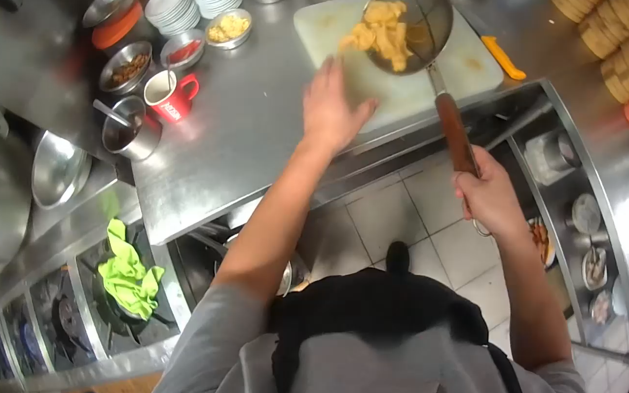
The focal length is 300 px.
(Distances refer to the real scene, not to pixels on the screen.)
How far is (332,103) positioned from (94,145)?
19.03 inches

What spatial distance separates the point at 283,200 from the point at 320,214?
3.398 ft

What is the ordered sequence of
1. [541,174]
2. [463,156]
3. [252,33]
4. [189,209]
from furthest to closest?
[541,174]
[252,33]
[189,209]
[463,156]

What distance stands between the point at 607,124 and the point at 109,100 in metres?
1.368

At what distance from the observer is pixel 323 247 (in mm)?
1375

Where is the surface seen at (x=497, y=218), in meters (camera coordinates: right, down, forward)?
(0.219, 0.026, 0.313)

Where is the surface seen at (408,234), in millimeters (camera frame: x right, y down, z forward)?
(431, 175, 1326)

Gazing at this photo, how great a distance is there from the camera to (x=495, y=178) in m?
0.327

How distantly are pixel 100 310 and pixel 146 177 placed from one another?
43.4 cm

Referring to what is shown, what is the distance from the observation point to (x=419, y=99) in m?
0.508

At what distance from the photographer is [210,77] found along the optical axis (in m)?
0.595

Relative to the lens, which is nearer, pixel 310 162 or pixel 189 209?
pixel 310 162

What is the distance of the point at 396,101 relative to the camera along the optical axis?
52.5 cm

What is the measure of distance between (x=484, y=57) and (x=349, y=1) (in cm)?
32.5

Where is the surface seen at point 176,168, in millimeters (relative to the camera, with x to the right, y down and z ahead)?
(-282, -57, 565)

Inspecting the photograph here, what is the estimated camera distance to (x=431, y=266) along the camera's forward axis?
126.9 centimetres

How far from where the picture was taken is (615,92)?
528 millimetres

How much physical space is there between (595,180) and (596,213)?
304mm

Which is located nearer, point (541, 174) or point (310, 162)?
point (310, 162)

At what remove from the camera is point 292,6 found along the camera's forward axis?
69.6 cm

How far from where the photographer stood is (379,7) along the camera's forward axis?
474mm

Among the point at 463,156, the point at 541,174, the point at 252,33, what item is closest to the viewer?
the point at 463,156

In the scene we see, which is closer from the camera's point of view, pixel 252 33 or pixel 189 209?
pixel 189 209
